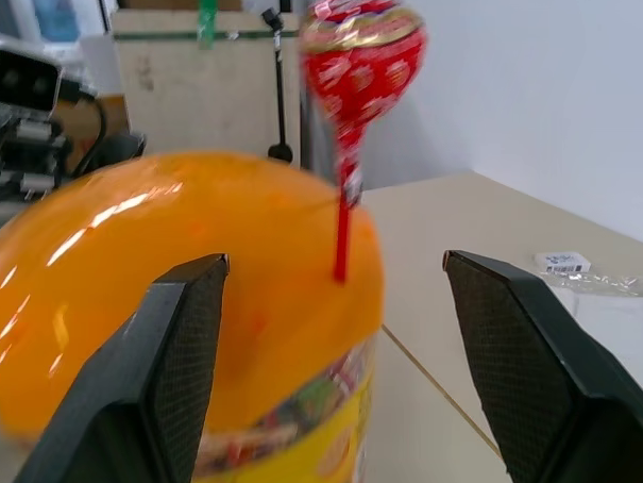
Compute the norm of the vector from the spot at x=235, y=314 to the red lollipop seen at x=360, y=46. (Unit: inches) A rough figure will do.
3 inches.
Compute the norm of the vector from the spot at x=478, y=336 to the spot at x=316, y=266. (Unit: inches) A rough figure will do.
2 inches.
Compute the norm of the vector from the spot at x=407, y=339 to the spot at x=399, y=57.
1. 9 inches
2. 13 inches
2.
Compute the norm of the vector from the spot at x=399, y=50 to the spot at x=641, y=273.
1. 42 inches
2. 20 inches
2.
distance from camera to the spot at x=399, y=57?
1. 4 inches
2. 6 inches
3. 9 inches
1.
Say the depth of the spot at x=235, y=314.
1. 7 inches
2. 3 inches
3. 4 inches
4. 2 inches
3.
Depth to the red lollipop seen at x=360, y=46, please.
1. 6 inches
2. 4 inches
3. 15 inches
4. 9 inches
2.
The spot at x=478, y=336 — depth?
1. 2 inches
2. 3 inches
3. 1 inch
4. 5 inches
2.
